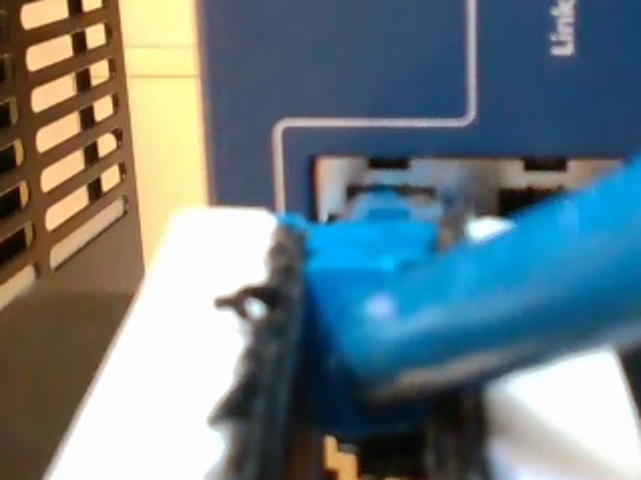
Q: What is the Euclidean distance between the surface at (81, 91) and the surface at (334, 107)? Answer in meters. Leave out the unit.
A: 0.395
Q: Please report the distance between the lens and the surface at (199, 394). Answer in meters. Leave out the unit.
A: 0.081
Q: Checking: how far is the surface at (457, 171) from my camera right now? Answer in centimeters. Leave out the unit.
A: 10.4
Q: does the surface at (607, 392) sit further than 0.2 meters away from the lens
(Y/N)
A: N
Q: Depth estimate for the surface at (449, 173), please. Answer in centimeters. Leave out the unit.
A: 10.4
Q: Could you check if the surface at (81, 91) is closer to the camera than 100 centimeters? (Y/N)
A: Y
